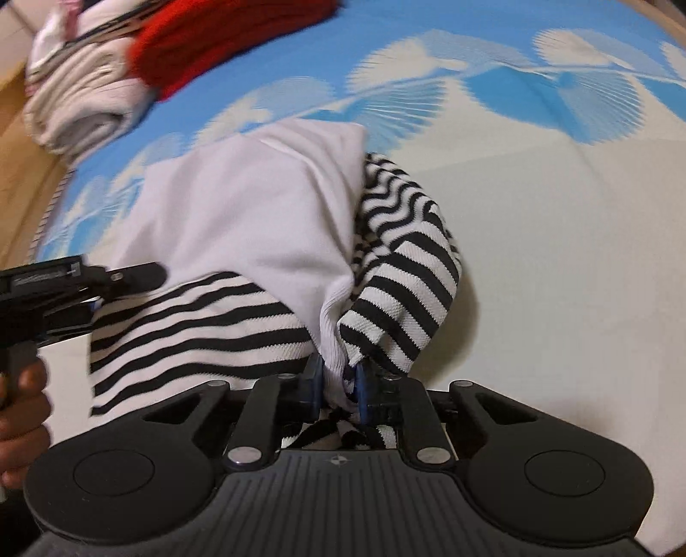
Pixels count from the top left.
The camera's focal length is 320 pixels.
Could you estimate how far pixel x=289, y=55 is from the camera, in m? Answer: approx. 0.553 metres
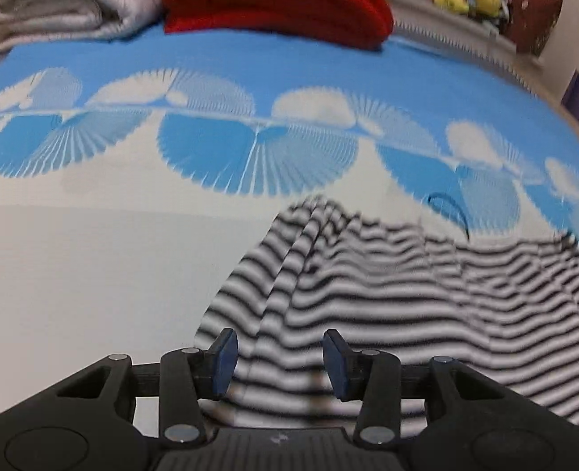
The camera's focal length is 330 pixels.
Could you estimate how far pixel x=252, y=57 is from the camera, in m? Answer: approx. 0.609 metres
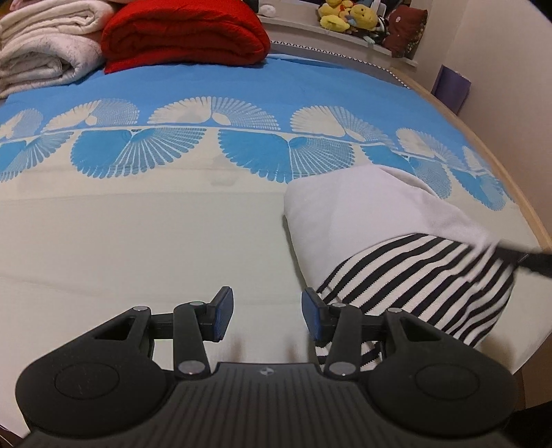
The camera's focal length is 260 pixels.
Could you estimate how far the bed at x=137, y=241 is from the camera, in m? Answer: approx. 0.287 metres
